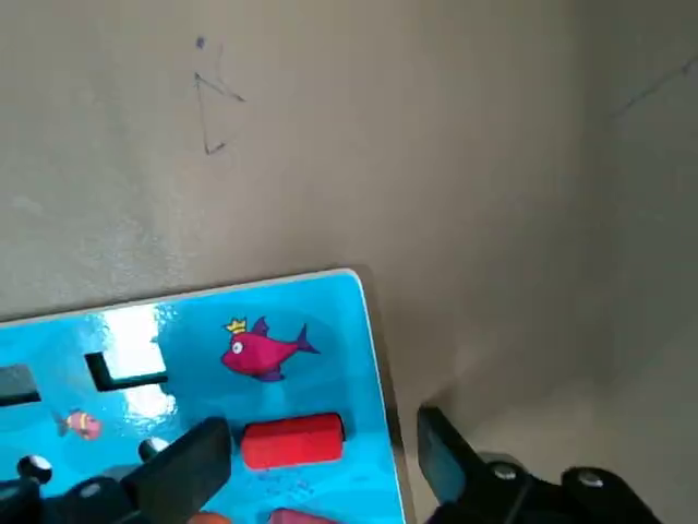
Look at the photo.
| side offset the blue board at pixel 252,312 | left: 2.2 centimeters |
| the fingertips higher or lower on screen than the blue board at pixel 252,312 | lower |
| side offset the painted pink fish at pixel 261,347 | left: 2.0 centimeters |
